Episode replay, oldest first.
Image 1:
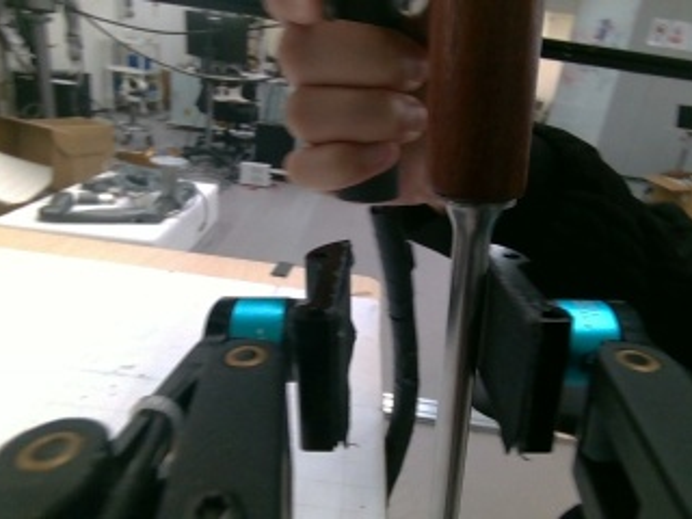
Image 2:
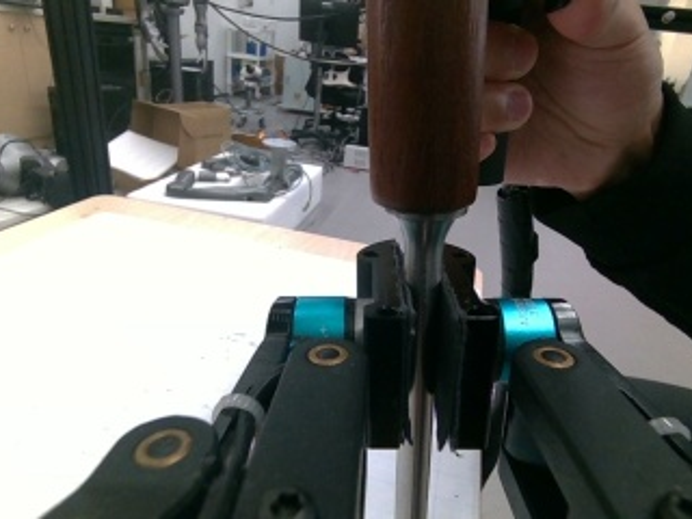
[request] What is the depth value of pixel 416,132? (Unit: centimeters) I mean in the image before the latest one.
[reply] 16.0 centimeters
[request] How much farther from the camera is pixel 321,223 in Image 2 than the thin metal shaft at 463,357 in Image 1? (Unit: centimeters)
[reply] 222.4 centimeters
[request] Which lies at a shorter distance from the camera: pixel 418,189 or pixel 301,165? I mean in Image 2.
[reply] Pixel 418,189
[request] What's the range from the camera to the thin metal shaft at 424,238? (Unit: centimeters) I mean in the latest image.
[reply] 8.7 centimeters
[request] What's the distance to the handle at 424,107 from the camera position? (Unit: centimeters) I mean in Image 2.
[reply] 7.8 centimeters
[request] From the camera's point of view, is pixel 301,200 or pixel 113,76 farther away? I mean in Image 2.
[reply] Pixel 113,76
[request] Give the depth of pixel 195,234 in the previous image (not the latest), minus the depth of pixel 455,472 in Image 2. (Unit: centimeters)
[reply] 186.3 centimeters
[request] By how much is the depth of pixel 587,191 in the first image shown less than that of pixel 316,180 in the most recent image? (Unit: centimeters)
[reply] 217.4 centimeters
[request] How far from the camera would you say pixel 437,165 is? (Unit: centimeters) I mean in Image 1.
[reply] 8.0 centimeters
